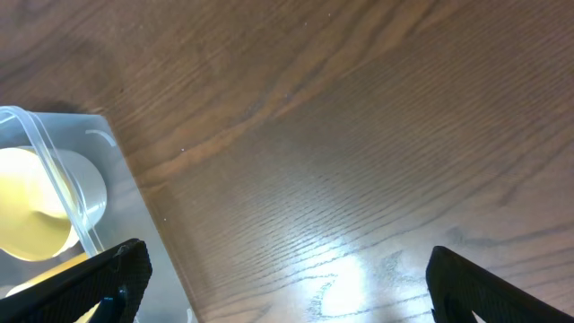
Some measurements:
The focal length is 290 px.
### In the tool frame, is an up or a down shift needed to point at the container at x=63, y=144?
down

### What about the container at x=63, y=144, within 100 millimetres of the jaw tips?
no

